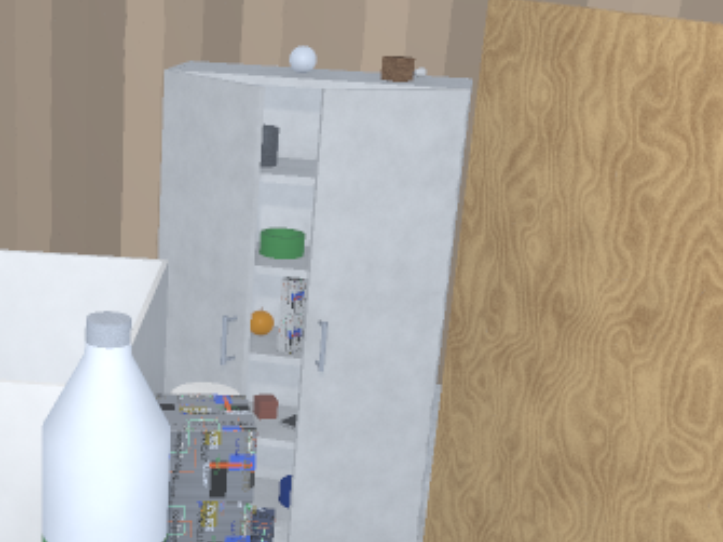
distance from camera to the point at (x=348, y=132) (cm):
235.0
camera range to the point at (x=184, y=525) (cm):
86.4
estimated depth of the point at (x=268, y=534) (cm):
98.9
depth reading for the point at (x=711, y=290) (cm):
98.8
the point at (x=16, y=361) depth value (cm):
128.5
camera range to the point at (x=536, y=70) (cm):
128.5
